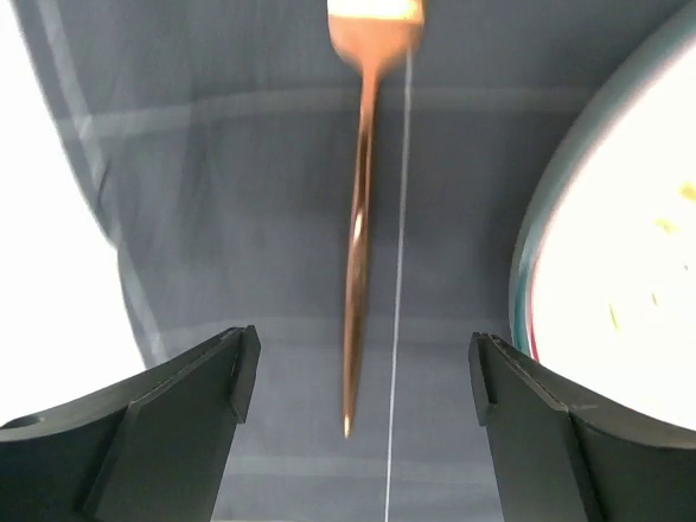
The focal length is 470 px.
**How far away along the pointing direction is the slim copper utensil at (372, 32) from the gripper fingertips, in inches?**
Still 2.2 inches.

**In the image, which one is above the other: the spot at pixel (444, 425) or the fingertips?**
The fingertips appear above the spot at pixel (444, 425) in the image.

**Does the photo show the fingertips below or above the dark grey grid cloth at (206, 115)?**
The fingertips appear below the dark grey grid cloth at (206, 115) in the photo.

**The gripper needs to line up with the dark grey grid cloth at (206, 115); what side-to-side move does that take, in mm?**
Should be 46 millimetres to the left.

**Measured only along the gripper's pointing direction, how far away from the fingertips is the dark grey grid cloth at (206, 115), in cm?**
Looks like 4.7 centimetres.

